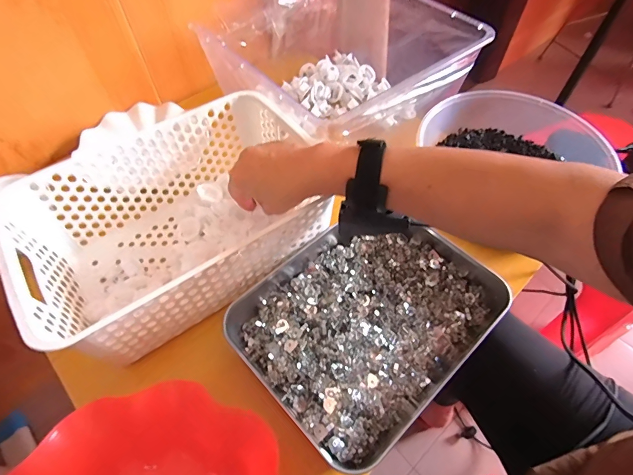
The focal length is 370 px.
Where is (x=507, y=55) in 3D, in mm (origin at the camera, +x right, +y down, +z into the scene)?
(823, -780, 1573)

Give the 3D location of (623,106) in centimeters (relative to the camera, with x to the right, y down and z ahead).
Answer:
(121.8, -51.9, 143.3)

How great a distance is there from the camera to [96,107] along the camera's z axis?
575mm

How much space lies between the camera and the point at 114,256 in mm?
462

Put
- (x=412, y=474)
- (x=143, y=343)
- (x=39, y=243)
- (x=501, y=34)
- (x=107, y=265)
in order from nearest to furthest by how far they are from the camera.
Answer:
1. (x=143, y=343)
2. (x=39, y=243)
3. (x=107, y=265)
4. (x=412, y=474)
5. (x=501, y=34)

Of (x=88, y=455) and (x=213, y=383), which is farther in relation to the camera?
(x=213, y=383)

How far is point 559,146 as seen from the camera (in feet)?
1.96

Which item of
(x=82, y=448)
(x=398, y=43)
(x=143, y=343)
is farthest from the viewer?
(x=398, y=43)

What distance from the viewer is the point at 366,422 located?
33.6 cm

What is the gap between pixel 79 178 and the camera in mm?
415

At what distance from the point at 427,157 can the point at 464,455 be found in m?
0.74

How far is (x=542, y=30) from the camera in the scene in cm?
152.4

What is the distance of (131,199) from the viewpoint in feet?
1.53

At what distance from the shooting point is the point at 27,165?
21.93 inches

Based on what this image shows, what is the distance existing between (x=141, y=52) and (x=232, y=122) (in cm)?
21.8

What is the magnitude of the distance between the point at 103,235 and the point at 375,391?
378 mm

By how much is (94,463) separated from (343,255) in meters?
0.30

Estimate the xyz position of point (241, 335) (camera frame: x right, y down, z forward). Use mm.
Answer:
(-79, 105, 391)

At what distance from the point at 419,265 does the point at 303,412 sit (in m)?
0.21

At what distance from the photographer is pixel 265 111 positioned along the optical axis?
1.513ft

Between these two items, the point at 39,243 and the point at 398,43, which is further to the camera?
the point at 398,43

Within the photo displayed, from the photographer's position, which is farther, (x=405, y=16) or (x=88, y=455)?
(x=405, y=16)

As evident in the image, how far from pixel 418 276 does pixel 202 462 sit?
284 mm
